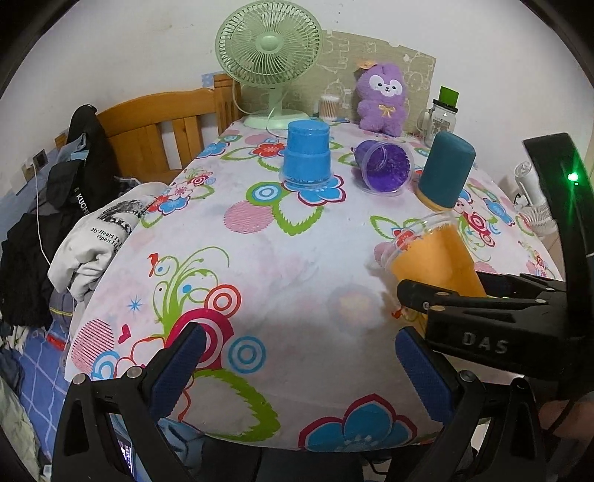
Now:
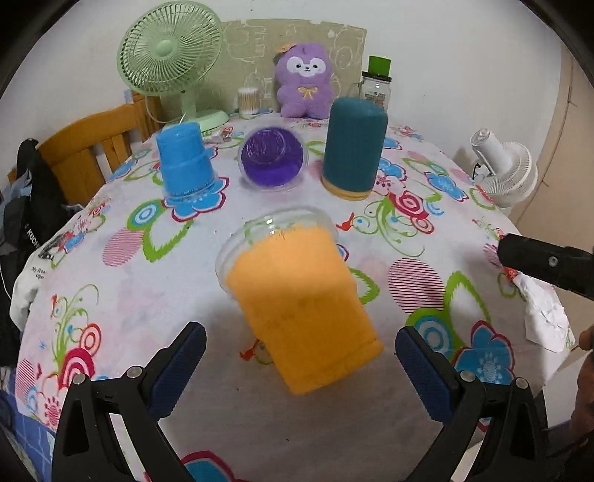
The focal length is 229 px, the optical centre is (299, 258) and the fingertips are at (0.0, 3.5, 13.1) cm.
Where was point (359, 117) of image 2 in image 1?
[456, 151]
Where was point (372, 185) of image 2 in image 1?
[455, 203]
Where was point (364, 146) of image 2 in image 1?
[456, 174]
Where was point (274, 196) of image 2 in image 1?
[385, 199]
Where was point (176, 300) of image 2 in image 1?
[328, 269]
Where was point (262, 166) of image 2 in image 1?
[378, 173]
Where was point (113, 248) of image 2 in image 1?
[236, 216]
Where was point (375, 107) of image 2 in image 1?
[469, 145]
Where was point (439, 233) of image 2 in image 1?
[498, 247]
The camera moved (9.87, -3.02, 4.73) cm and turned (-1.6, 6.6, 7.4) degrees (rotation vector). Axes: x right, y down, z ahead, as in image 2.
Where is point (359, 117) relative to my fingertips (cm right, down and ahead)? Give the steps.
In image 1: (456, 151)
Lens distortion: too large to triangulate
Estimated depth ~ 17.8 cm
Right of the camera ~ 5.6 cm
Down from the camera ~ -13.1 cm
Offset = (right, down, depth) - fingertips = (5.6, -13.1, 17.8) - (0.0, 3.5, 13.1) = (5.6, -16.6, 4.7) cm
Between the fingers? no
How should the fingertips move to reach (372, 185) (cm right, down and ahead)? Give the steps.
In image 1: (455, 203)
Lens distortion: too large to triangulate
Estimated depth ~ 24.2 cm
Right of the camera ~ 8.3 cm
Down from the camera ~ -8.4 cm
Offset = (right, down, depth) - fingertips = (8.3, -8.4, 24.2) - (0.0, 3.5, 13.1) = (8.3, -11.9, 11.1) cm
Between the fingers? no
